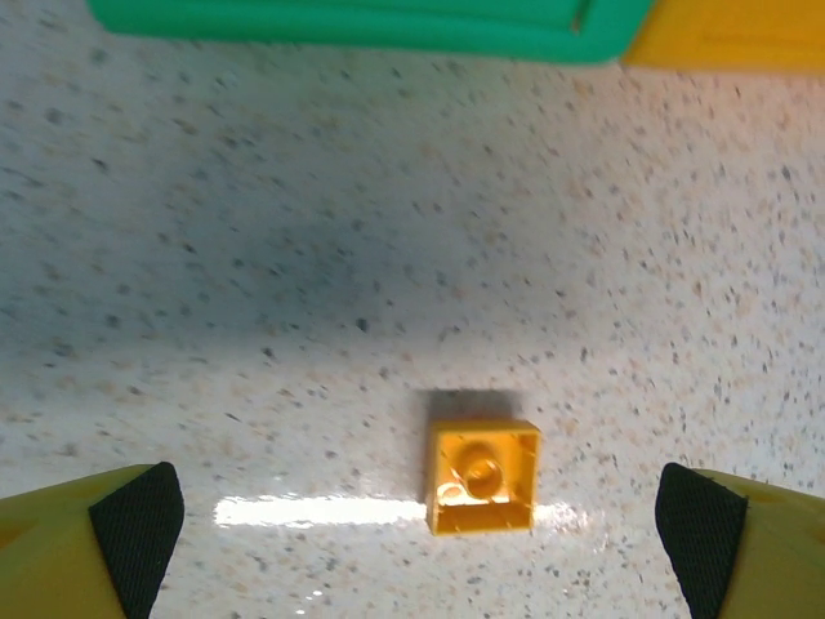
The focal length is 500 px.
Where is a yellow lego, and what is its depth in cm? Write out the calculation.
Location: (482, 463)
Edges: (483, 421), (483, 531)
Size in the image = 531 - 421 = 110 px
Actual size ≈ 3.3 cm
Distance from the camera = focal length * actual size / size in the image = 500 * 3.3 / 110 = 15.0 cm
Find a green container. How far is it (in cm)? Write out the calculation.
Location: (560, 31)
Edges: (115, 31), (636, 31)
Size in the image = 636 - 115 = 521 px
Actual size ≈ 11.5 cm
Distance from the camera = focal length * actual size / size in the image = 500 * 11.5 / 521 = 11.0 cm
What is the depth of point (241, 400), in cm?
14.2
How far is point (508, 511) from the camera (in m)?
0.152
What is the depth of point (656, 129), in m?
0.161
